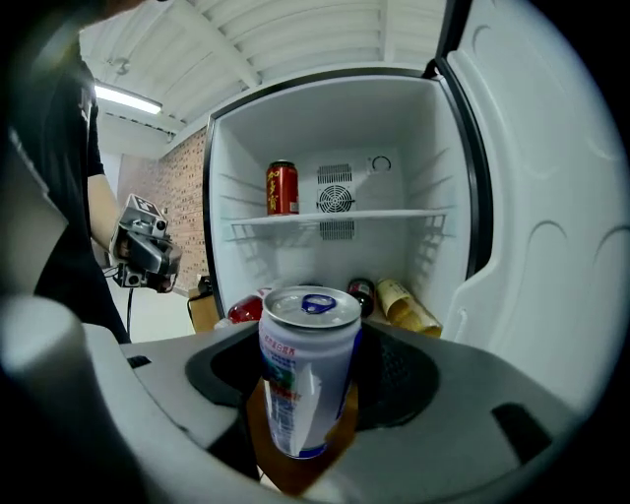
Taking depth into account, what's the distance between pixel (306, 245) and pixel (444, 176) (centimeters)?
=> 34.1 cm
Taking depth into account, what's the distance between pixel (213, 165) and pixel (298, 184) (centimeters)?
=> 22.6 cm
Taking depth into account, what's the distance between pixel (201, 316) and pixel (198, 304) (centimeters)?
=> 9.7 cm
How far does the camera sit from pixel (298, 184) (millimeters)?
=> 388 mm
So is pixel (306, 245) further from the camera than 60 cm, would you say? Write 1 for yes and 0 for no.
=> 0
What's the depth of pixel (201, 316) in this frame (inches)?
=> 14.8 in
